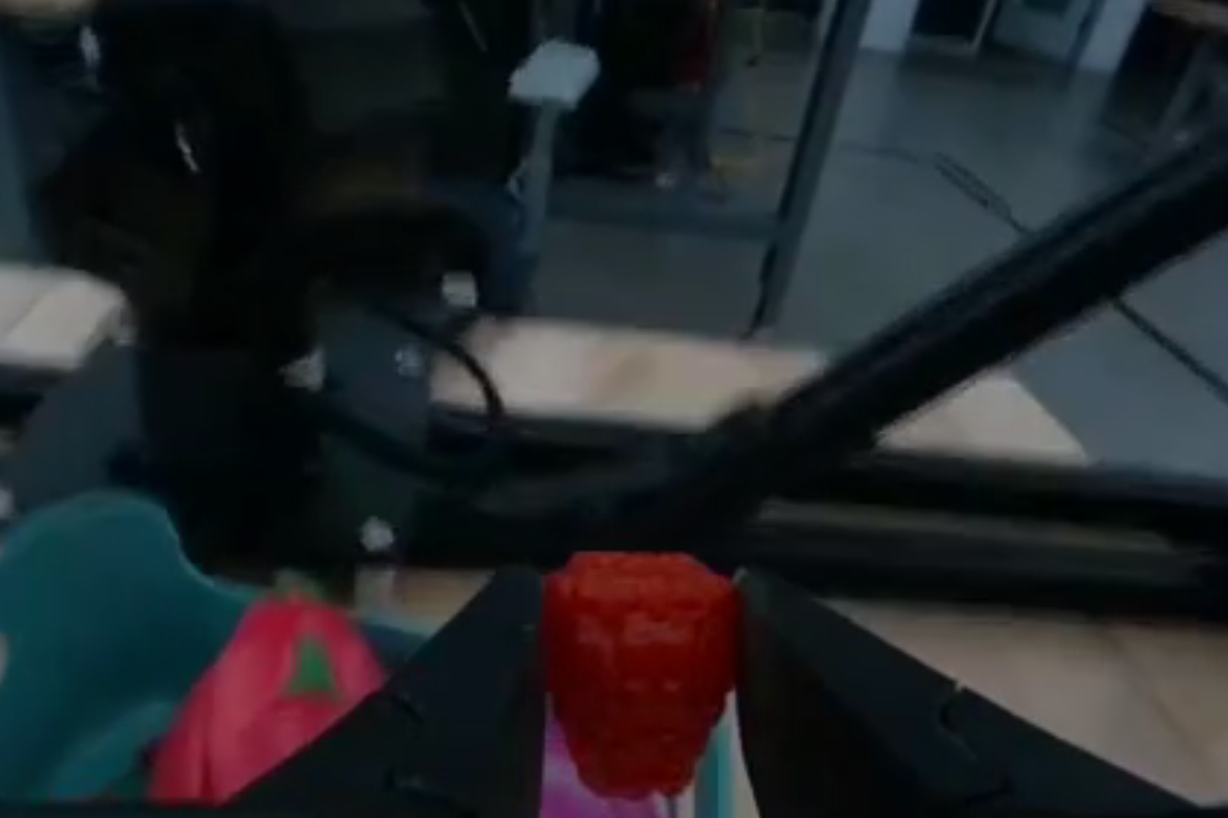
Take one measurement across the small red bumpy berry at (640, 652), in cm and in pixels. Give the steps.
Physical size ≈ 2.7 cm
Endpoints: (640, 552), (640, 796)
Size in the image = 796 − 552 = 244 px
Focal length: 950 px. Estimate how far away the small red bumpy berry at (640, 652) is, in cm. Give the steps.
Depth = focal length × physical size / size in the image = 950 × 2.7 / 244 = 10.5 cm
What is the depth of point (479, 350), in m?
0.440
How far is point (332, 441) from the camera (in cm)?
30.9
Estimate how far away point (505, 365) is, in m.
0.433
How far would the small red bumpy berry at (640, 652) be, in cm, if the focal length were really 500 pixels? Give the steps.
Depth = focal length × physical size / size in the image = 500 × 2.7 / 244 = 5.5 cm
